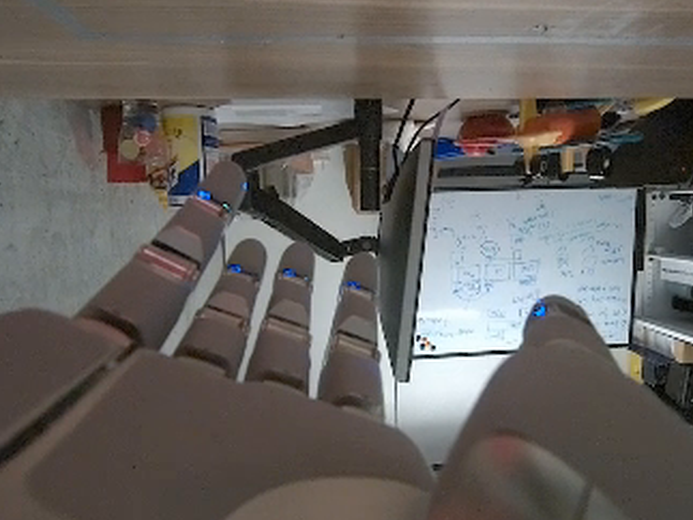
Query: Is point (x=458, y=87) further away from the camera than point (x=679, y=56)?
Result: yes
Query: Give me the depth of point (x=174, y=188). Roughly is fine.
Result: approx. 39 in
Query: What depth would a depth sensor at the camera report for point (x=39, y=134)? Roughly is fine.
Result: approx. 31 in
Query: Compare point (x=404, y=289) with point (x=509, y=74): which one is closer to the camera?
Result: point (x=509, y=74)
